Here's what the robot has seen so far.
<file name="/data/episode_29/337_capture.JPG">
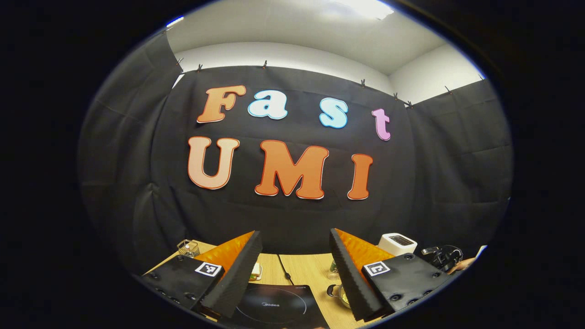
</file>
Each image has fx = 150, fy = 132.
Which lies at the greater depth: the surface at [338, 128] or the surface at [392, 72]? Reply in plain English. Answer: Measured from the camera, the farther of the surface at [338, 128] and the surface at [392, 72] is the surface at [392, 72].
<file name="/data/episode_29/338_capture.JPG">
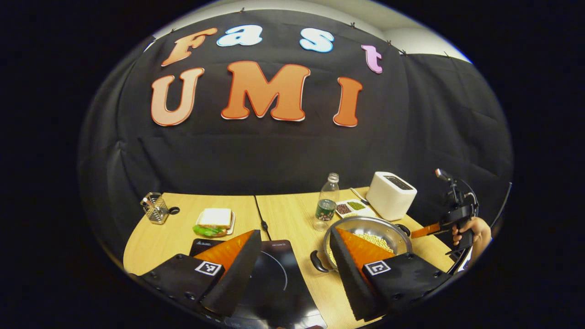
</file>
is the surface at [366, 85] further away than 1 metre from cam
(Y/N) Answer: N
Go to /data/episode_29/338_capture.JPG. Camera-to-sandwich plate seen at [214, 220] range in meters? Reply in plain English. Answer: Seen from the camera, the sandwich plate seen at [214, 220] lies at a depth of 0.397 metres.
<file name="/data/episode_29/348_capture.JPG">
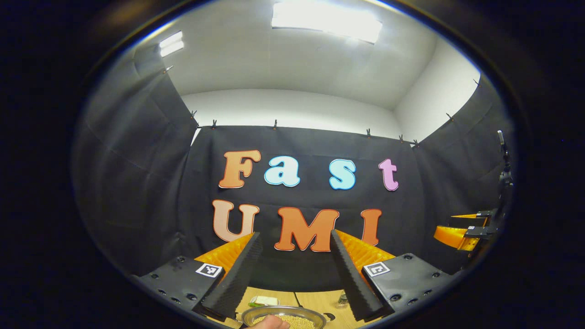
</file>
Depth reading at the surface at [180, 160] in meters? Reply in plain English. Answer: Seen from the camera, the surface at [180, 160] lies at a depth of 0.909 metres.
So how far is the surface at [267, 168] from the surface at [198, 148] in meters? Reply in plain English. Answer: Between the surface at [267, 168] and the surface at [198, 148], the distance is 0.665 metres.
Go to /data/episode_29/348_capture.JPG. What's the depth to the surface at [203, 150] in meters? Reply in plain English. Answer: The camera is separated from the surface at [203, 150] by 1.075 metres.
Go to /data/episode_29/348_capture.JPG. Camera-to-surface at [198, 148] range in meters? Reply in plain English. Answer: From where the picture was taken, the surface at [198, 148] is about 1.063 metres away.
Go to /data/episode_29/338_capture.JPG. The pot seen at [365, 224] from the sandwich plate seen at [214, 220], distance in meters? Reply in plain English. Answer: A string stretched from the pot seen at [365, 224] to the sandwich plate seen at [214, 220] would measure 0.493 metres.
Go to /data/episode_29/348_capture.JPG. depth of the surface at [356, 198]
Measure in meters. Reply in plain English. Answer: The estimated depth of the surface at [356, 198] from the camera is 0.826 metres.
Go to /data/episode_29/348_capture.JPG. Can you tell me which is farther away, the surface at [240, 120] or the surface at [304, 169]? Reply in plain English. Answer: Checking the surface at [240, 120] against the surface at [304, 169], the farther from the camera turns out to be the surface at [240, 120].
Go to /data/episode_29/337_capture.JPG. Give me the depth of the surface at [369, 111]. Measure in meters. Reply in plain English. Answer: The z-distance from the camera to the surface at [369, 111] is 0.870 metres.
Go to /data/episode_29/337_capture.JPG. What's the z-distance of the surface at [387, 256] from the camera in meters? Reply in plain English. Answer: Measured from the camera, the surface at [387, 256] is 0.072 metres away.
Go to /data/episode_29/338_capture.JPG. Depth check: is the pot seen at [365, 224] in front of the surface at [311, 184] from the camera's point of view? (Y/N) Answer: Y
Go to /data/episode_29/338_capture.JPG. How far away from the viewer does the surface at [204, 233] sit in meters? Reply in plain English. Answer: The surface at [204, 233] lies at roughly 0.347 metres from the camera.
